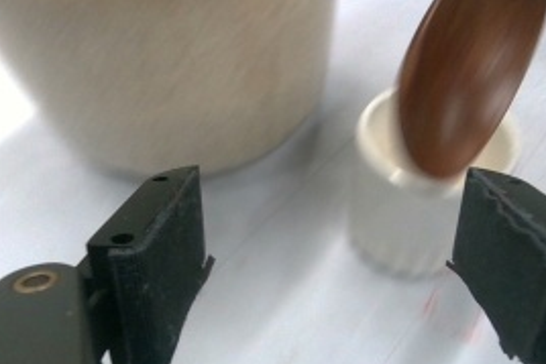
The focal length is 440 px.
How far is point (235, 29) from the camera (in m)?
0.17
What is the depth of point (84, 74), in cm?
17.7
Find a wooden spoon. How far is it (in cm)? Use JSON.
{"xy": [471, 51], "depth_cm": 13.7}
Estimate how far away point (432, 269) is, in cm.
21.0
